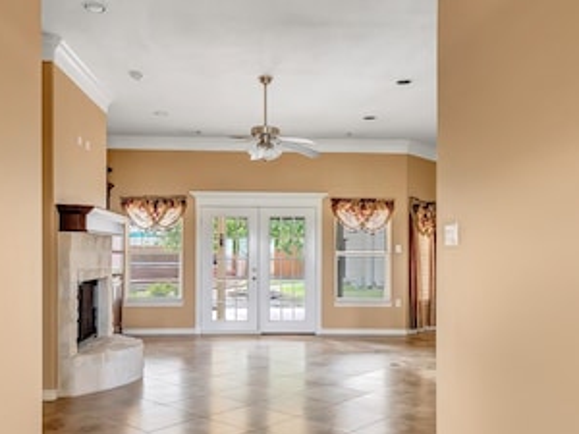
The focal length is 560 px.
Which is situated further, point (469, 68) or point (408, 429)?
point (408, 429)

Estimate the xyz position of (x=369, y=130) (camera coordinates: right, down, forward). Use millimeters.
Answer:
(1123, -1219, 8042)

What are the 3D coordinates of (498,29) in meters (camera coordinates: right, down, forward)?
(0.90, -0.80, 2.48)

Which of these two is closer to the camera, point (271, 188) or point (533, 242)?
point (533, 242)

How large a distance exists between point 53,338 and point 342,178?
521cm

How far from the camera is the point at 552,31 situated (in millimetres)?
2050

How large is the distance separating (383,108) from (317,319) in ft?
11.1

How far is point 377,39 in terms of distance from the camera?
4.66m

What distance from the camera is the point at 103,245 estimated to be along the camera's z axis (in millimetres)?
5653

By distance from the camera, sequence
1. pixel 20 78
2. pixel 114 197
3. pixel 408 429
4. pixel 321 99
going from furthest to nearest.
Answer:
pixel 114 197 → pixel 321 99 → pixel 408 429 → pixel 20 78

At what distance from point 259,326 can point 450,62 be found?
6133mm

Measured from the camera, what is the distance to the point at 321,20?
4.27 metres

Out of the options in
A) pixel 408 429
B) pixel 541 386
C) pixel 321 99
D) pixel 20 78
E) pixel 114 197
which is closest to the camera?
pixel 541 386

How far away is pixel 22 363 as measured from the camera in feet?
7.99

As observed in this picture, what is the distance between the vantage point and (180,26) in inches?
170

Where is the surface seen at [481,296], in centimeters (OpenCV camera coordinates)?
(88, 37, 259)

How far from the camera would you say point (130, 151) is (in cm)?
836

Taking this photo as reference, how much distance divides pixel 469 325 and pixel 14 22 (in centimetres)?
249

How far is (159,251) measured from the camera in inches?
330

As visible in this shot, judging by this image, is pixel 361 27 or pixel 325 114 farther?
pixel 325 114

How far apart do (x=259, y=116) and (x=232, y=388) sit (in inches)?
141

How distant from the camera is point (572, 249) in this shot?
1.89m

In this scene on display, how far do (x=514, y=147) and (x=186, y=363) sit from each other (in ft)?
15.6
